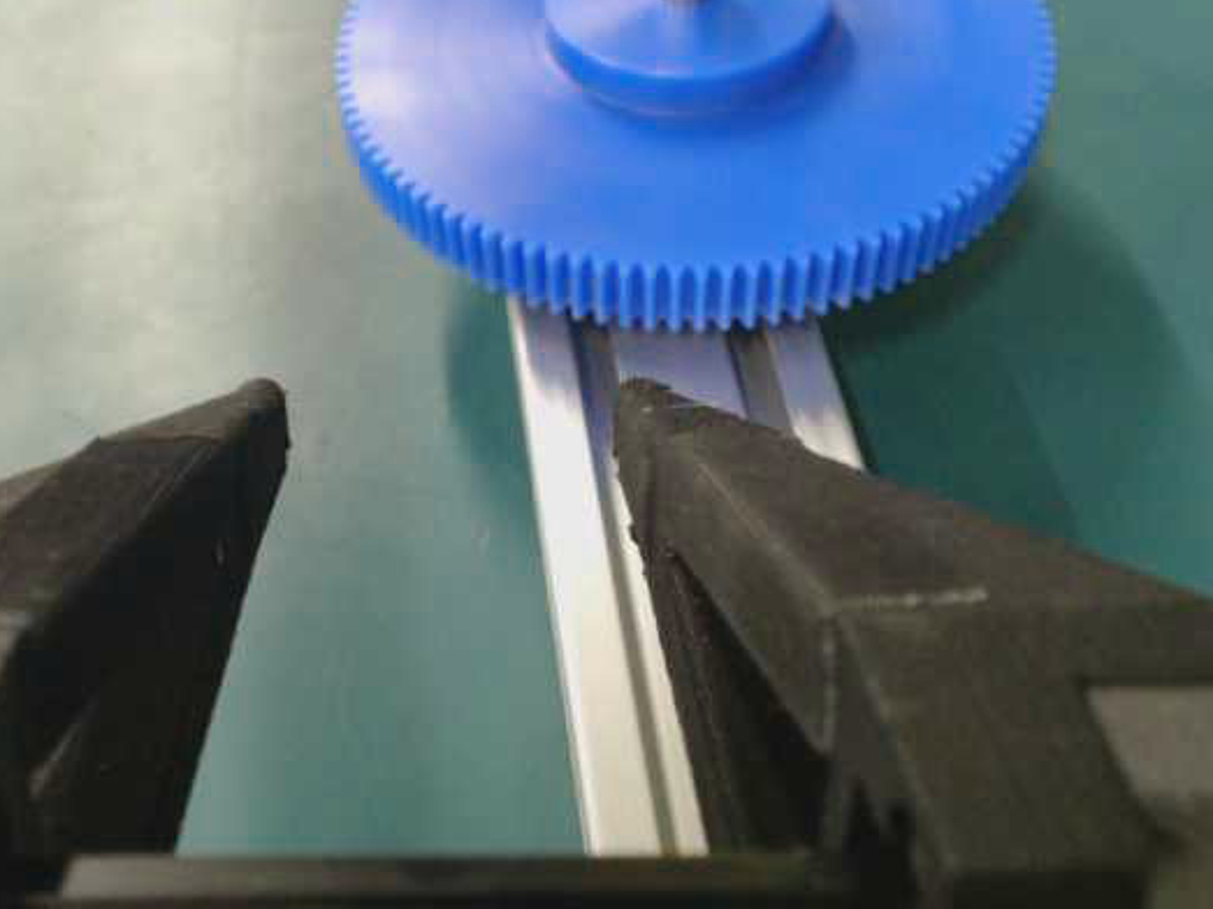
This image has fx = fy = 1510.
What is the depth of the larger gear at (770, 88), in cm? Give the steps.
True size ≈ 14.6 cm
Edge pixels: (339, 88), (1051, 88)
Apparent size = 1051 - 339 = 712 px
Distance = focal length * true size / apparent size = 1510 * 14.6 / 712 = 31.0 cm
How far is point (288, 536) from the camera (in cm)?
31.0
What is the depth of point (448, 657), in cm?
28.8
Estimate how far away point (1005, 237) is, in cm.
35.1
